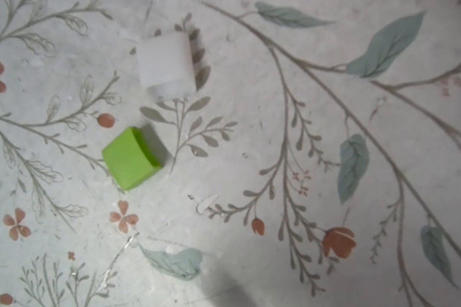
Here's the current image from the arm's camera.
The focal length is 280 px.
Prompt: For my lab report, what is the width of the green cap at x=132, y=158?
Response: about 18mm

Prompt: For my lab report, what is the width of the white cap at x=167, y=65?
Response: about 21mm

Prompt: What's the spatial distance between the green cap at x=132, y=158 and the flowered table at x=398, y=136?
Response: about 99mm

